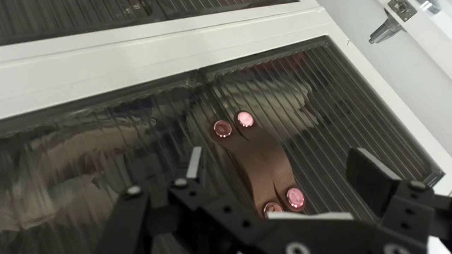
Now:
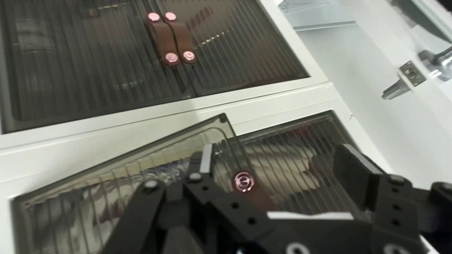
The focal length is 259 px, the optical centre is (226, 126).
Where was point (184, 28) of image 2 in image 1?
out of view
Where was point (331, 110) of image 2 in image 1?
[326, 36]
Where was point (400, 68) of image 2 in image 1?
[388, 3]
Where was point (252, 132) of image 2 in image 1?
[238, 58]
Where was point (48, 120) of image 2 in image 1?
out of view
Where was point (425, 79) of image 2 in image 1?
[415, 11]
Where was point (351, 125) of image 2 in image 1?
[349, 49]
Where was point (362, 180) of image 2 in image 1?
on the gripper
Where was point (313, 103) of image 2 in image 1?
[305, 28]
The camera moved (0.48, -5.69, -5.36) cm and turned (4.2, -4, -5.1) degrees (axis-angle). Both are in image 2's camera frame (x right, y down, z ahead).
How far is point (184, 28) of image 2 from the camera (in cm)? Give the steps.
In image 1: out of view, so can't triangulate
Depth by eye ~ 39.1 cm
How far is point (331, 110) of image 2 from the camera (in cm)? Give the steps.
In image 1: (326, 36)
Lens distortion: small
With the camera's turn undone = (326, 36) rotated by (-4.2, 4, 5.1) degrees = (352, 64)
Parallax in y = 64 - 110 = -46 px
Pixels from centre = 64 - 126 = -62 px
Depth = (focal length * move down - pixels from centre * move ahead) / parallax = (259 * (-5.69) - (-62) * (-5.36)) / (-46) = (-1473.71 - 332.32) / (-46) = -1806.03 / (-46) = 39.3 cm
